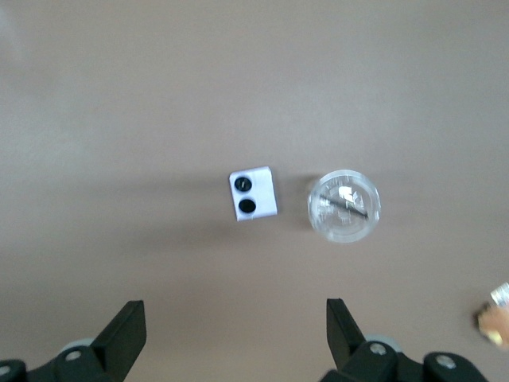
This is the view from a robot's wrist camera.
Width of the lavender square phone please. [mm] A rough figure will do.
Answer:
77
